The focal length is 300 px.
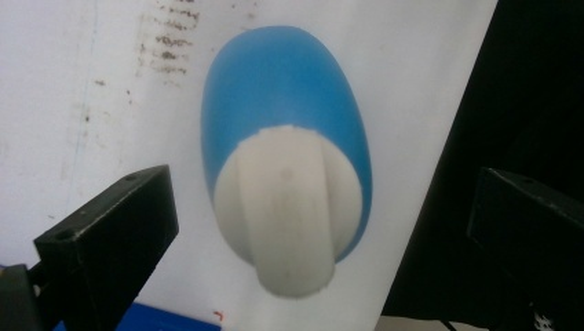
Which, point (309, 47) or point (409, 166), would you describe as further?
point (409, 166)

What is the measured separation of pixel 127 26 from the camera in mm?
233

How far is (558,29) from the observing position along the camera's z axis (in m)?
0.294

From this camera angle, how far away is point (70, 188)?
255 millimetres

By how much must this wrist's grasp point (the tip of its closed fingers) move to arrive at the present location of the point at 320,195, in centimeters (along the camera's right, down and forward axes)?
(-0.4, -0.2, -5.4)

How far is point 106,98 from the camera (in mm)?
243

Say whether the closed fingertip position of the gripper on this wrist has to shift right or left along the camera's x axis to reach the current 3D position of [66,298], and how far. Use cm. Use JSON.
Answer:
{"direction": "left", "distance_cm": 5.6}

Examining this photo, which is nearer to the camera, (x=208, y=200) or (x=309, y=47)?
(x=309, y=47)

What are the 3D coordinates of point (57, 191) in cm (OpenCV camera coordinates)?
(-20.2, 2.2, 25.5)

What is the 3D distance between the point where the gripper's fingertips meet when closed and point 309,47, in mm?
151

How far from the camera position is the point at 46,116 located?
0.803 feet

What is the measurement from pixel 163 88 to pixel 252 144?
0.678 feet

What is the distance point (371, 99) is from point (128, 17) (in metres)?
0.203

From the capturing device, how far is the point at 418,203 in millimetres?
259

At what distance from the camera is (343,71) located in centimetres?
24.0

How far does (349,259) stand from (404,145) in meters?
0.111

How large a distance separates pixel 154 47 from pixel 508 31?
333mm

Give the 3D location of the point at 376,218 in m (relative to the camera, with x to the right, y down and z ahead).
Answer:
(0.074, 0.046, 0.262)

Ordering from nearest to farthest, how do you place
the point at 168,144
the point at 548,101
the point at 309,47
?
the point at 309,47
the point at 168,144
the point at 548,101

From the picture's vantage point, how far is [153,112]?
0.803 feet

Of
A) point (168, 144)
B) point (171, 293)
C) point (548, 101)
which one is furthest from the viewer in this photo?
point (548, 101)

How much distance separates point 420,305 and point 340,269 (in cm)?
19.6

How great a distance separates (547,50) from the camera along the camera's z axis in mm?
302

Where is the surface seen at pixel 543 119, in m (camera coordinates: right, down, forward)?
(0.270, -0.050, 0.319)

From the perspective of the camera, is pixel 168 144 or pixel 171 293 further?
pixel 171 293

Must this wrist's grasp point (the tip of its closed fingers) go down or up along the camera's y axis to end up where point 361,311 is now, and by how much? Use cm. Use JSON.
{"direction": "down", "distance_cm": 12.7}

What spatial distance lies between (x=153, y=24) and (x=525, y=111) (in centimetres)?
37.8
